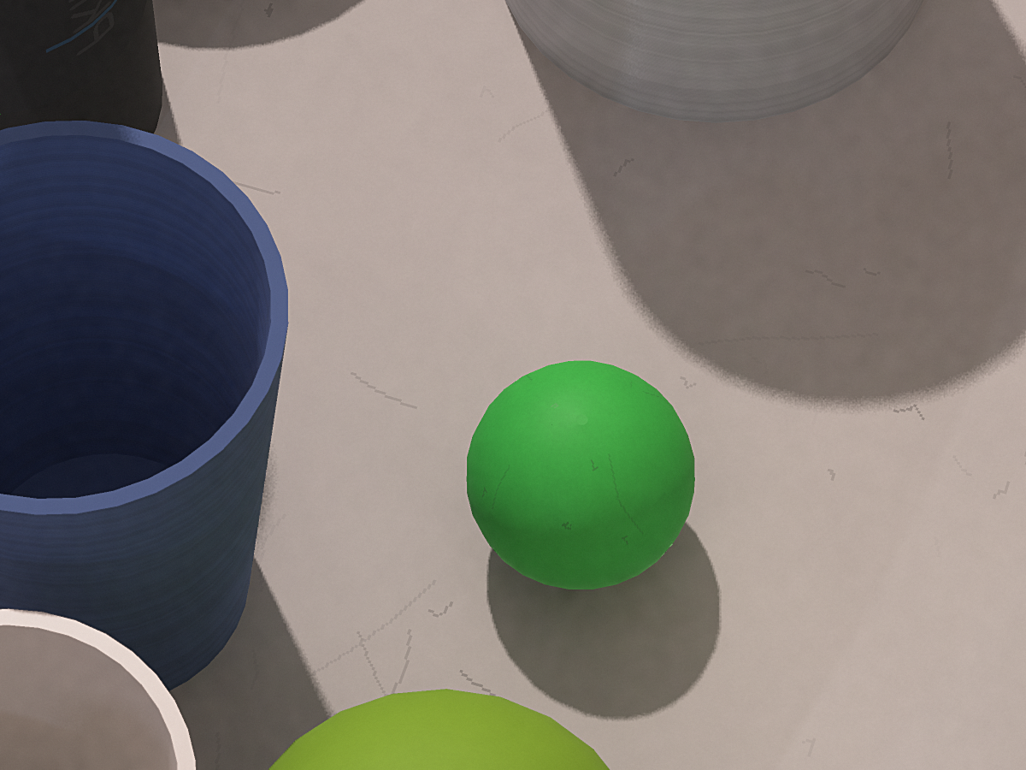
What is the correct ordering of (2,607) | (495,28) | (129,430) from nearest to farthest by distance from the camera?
(2,607) < (129,430) < (495,28)

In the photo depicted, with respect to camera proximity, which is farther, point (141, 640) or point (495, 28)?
point (495, 28)

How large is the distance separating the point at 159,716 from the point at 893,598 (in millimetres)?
167

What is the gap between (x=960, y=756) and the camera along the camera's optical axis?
0.859 metres

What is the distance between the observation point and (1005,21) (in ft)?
3.081

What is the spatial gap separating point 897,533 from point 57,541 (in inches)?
7.06

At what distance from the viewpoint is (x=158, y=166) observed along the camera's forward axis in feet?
2.658

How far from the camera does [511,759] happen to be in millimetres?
784

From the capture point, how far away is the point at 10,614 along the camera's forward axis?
2.560 ft

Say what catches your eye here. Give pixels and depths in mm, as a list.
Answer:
- ball (580, 475): 842 mm

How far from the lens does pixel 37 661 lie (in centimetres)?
78.8

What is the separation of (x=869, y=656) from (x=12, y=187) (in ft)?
0.607

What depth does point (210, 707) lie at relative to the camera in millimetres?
864

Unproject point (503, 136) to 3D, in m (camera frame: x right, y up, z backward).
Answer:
(-0.002, 0.050, -0.926)

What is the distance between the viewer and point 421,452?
89.0 cm

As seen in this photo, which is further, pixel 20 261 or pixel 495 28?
pixel 495 28

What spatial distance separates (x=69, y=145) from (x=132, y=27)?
0.081m

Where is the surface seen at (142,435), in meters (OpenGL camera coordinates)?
(-0.070, -0.010, -0.879)
